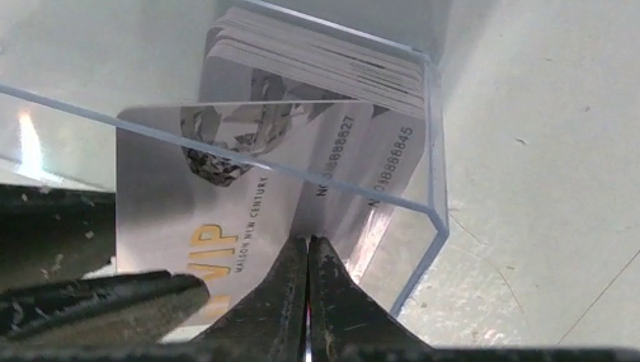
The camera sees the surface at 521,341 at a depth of 213 mm.
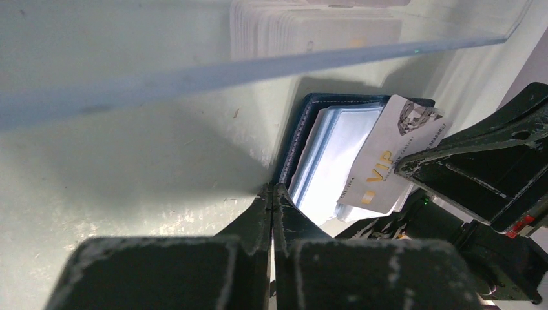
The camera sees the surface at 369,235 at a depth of 333 mm.
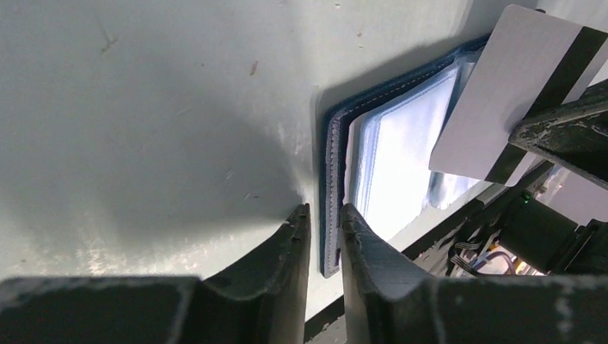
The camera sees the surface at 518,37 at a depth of 150 mm.
